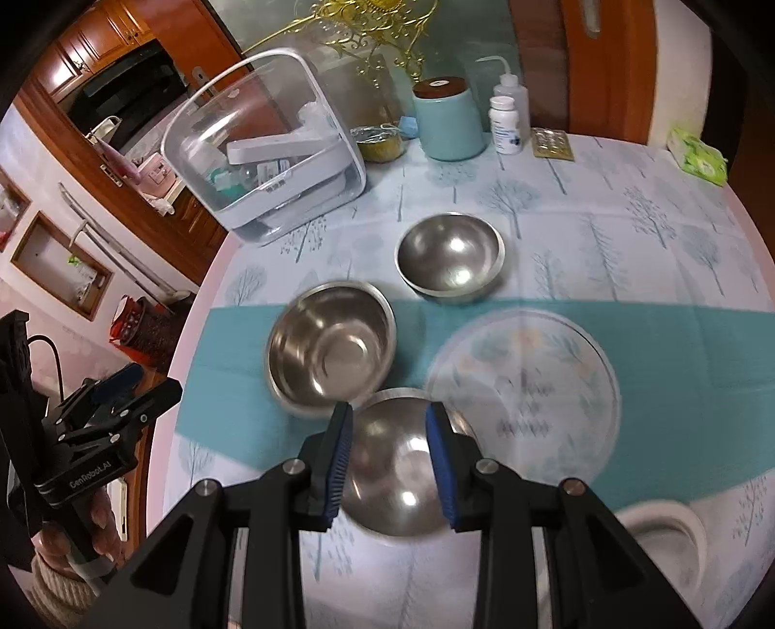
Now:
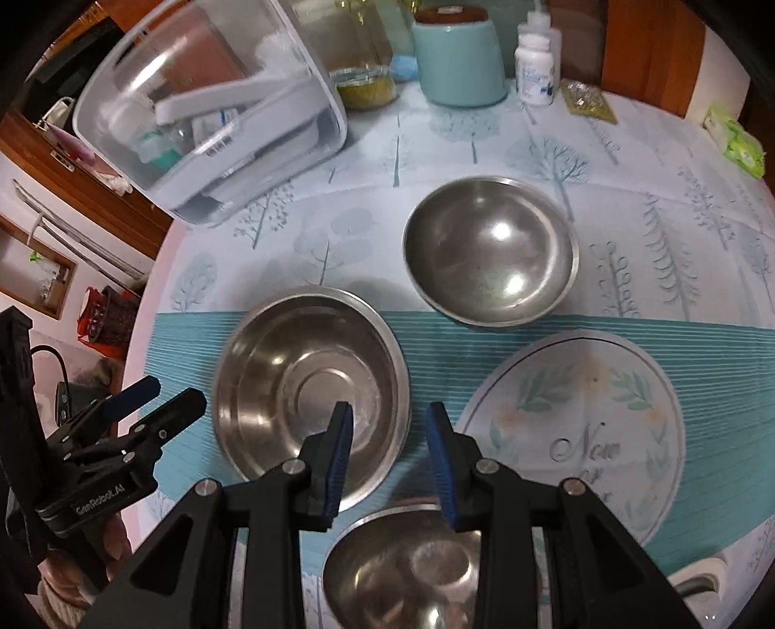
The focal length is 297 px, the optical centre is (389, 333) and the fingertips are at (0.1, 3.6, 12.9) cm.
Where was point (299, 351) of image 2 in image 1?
[328, 325]
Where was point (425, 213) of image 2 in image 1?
[409, 236]
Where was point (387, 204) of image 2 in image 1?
[392, 233]
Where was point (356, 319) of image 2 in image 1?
[370, 301]
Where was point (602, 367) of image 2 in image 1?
[535, 332]
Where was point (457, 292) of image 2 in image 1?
[430, 283]
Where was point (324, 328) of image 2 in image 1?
[347, 308]
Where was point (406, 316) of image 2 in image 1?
[401, 303]
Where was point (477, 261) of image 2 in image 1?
[441, 264]
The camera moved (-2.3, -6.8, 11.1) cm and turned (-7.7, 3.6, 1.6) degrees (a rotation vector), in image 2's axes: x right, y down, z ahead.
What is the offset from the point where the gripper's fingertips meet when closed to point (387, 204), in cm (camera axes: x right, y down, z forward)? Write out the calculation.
Same point in image 1: (392, 233)
Lens distortion: small
With the camera's turn undone = (392, 233) rotated by (7.7, -3.6, -1.6) degrees = (369, 186)
Parallax in x = 369 − 387 = -18 px
Pixels from centre = 369 − 389 = -20 px
Depth = (focal length × move right − pixels from centre × move ahead) ÷ parallax = (297 × (-2.3) − (-20) × 11.1) ÷ (-18) = (-683.1 − (-222)) ÷ (-18) = -461.1 ÷ (-18) = 25.6 cm
Right of the camera ≈ -0.2 cm
Down from the camera ≈ -11.9 cm
From the fingertips = (right, down, depth) − fingertips = (-0.2, -11.9, 25.6) − (0.1, 3.6, 12.9) = (-0.3, -15.5, 12.7) cm
Would closing now pinch that exact spot? no
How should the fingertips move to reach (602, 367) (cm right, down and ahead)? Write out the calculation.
Same point in image 1: (535, 332)
Lens distortion: too large to triangulate
Depth ≈ 17.5 cm
Right of the camera ≈ 15.6 cm
Down from the camera ≈ 2.5 cm
From the fingertips = (right, down, depth) − fingertips = (15.6, 2.5, 17.5) − (0.1, 3.6, 12.9) = (15.5, -1.1, 4.6) cm
Would closing now pinch that exact spot? no
